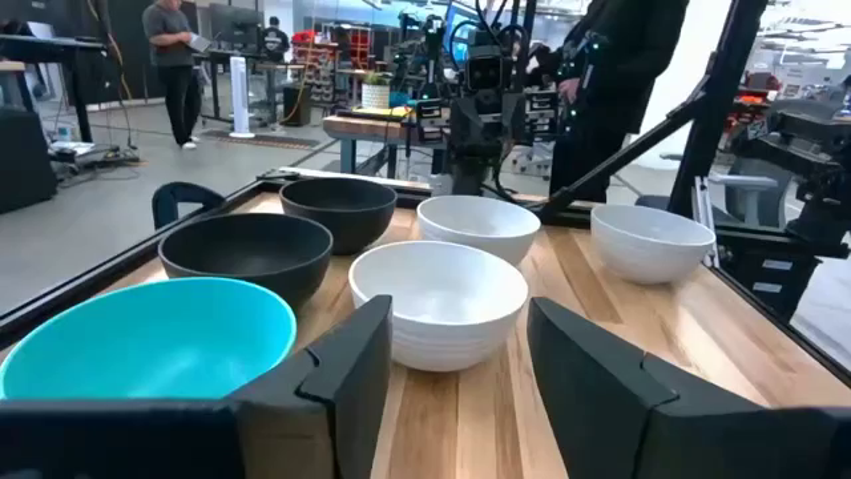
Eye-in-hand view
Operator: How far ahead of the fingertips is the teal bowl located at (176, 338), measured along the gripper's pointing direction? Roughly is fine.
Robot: roughly 18 cm
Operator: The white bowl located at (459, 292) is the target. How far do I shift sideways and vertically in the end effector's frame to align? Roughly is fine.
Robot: 2 cm right, 14 cm down
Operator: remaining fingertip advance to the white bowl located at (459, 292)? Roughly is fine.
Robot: roughly 30 cm
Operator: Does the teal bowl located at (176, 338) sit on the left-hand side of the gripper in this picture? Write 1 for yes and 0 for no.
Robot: 1
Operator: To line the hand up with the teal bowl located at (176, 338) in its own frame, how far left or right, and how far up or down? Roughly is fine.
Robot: 20 cm left, 12 cm down
